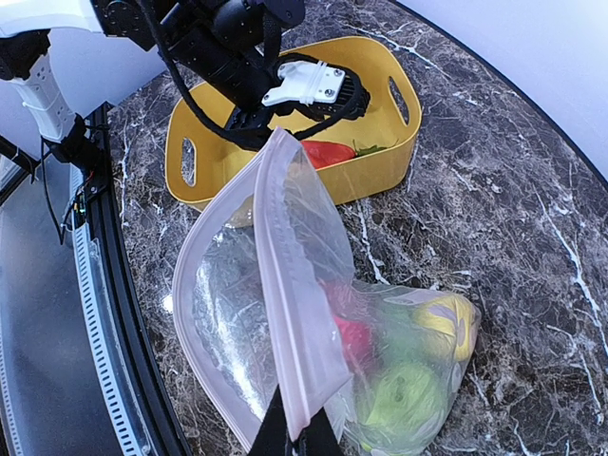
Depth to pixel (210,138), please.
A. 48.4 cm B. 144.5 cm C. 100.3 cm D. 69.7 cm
A. 48.4 cm
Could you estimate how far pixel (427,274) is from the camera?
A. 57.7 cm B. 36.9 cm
B. 36.9 cm
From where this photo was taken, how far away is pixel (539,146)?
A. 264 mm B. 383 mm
B. 383 mm
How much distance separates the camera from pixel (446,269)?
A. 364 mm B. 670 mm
A. 364 mm
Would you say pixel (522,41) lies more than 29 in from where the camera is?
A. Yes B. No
B. No
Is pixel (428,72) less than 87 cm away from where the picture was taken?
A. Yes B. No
A. Yes
